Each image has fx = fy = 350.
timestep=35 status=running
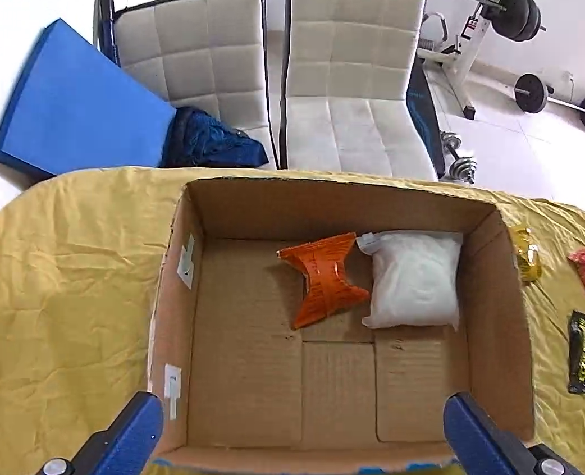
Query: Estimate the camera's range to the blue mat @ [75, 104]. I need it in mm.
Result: The z-distance from the camera to the blue mat @ [75, 104] is 515 mm.
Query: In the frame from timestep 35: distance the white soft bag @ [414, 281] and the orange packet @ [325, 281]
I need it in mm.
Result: Straight-line distance, the white soft bag @ [414, 281] to the orange packet @ [325, 281]: 91 mm.
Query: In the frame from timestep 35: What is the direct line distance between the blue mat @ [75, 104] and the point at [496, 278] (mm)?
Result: The estimated distance from the point at [496, 278] to the blue mat @ [75, 104] is 712 mm.
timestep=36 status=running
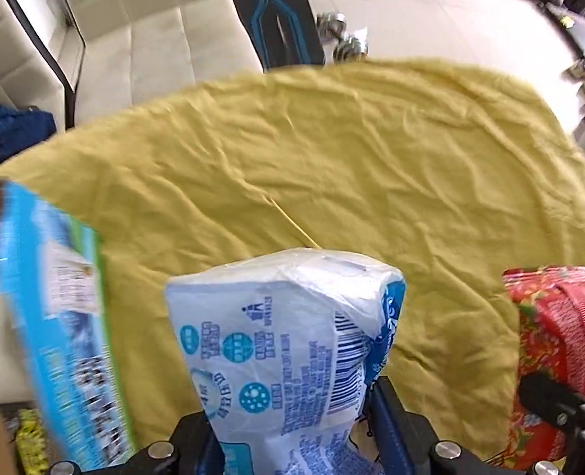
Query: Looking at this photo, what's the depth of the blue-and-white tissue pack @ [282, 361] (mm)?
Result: Along the camera's viewing axis, the blue-and-white tissue pack @ [282, 361] is 73 mm out.
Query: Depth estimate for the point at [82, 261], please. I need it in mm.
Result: The camera depth at the point at [82, 261] is 198 mm.
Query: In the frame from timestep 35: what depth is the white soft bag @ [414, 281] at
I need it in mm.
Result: The range from the camera to the white soft bag @ [414, 281] is 330 mm.
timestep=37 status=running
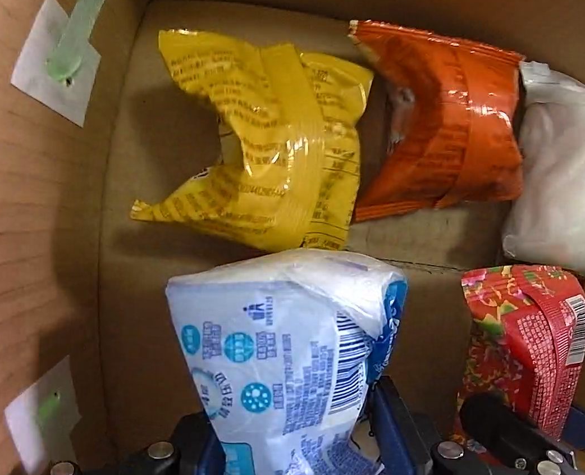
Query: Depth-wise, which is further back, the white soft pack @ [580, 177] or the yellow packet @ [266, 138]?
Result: Of the white soft pack @ [580, 177] and the yellow packet @ [266, 138], the camera is farther from the white soft pack.
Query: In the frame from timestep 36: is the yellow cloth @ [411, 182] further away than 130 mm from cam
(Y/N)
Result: Y
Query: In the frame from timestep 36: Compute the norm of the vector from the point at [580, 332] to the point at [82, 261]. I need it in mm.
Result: The estimated distance from the point at [82, 261] to the point at [580, 332] is 285 mm.
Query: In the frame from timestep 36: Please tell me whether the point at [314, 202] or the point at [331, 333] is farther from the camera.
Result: Between the point at [331, 333] and the point at [314, 202], the one that lies farther from the camera is the point at [314, 202].
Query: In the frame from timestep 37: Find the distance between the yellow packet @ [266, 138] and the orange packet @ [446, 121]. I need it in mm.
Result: Between the yellow packet @ [266, 138] and the orange packet @ [446, 121], the distance is 61 mm.
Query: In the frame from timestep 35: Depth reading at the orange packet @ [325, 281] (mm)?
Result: The range from the camera to the orange packet @ [325, 281] is 336 mm.
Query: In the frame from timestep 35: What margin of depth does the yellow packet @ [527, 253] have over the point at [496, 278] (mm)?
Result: The depth gap between the point at [496, 278] and the farther yellow packet @ [527, 253] is 70 mm.
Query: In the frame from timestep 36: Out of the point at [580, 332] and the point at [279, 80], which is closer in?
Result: Out of the point at [580, 332] and the point at [279, 80], closest to the camera is the point at [580, 332].
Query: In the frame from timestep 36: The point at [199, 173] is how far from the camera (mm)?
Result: The depth of the point at [199, 173] is 244 mm.
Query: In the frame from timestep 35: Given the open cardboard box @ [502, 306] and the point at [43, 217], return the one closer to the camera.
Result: Between the open cardboard box @ [502, 306] and the point at [43, 217], the one more in the foreground is the open cardboard box @ [502, 306].
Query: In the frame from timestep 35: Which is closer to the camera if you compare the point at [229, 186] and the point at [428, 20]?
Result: Of the point at [229, 186] and the point at [428, 20], the camera is closer to the point at [229, 186].
